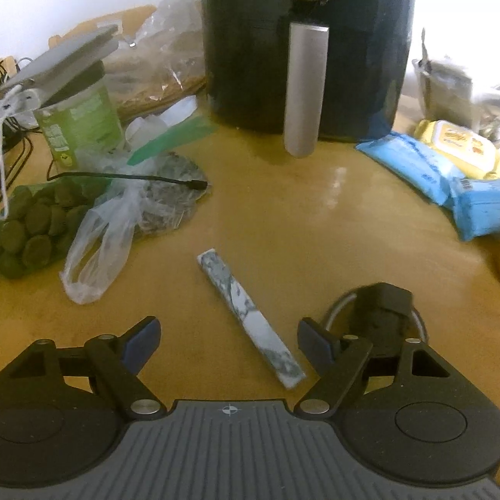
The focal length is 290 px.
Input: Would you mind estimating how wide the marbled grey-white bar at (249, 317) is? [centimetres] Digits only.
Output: 1.6
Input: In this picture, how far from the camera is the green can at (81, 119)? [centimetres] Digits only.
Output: 25.1
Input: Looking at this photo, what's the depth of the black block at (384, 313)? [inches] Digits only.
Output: 6.1
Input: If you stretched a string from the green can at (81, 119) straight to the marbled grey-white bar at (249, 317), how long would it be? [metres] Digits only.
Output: 0.262
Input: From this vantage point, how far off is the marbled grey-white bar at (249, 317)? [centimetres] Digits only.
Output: 19.0
